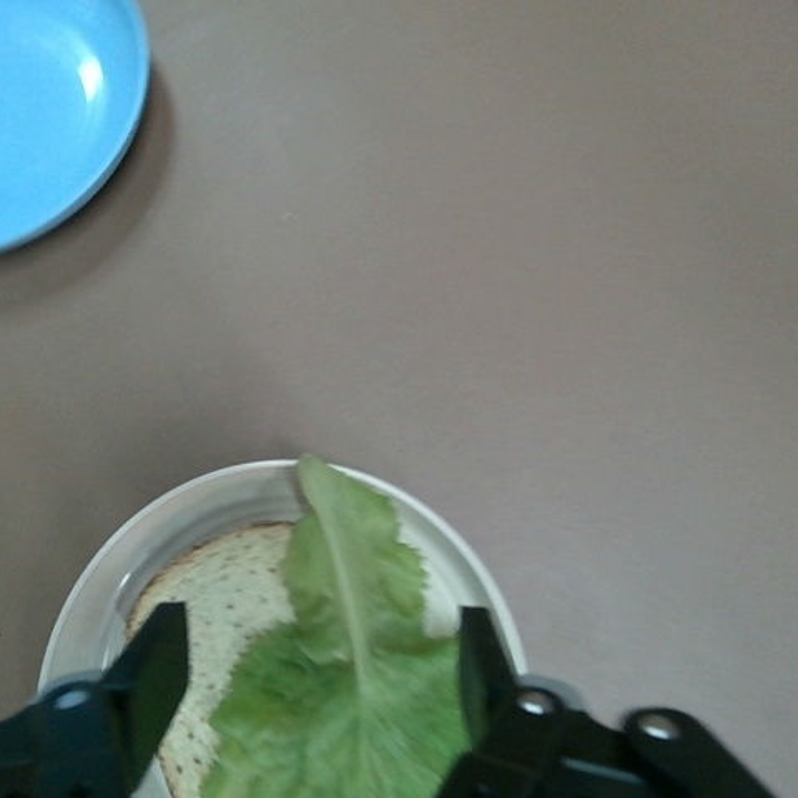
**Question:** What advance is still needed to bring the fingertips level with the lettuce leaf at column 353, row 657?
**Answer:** 9 centimeters.

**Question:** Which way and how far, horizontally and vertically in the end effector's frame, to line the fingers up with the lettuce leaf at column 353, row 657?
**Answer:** 1 centimeter right / 5 centimeters down.

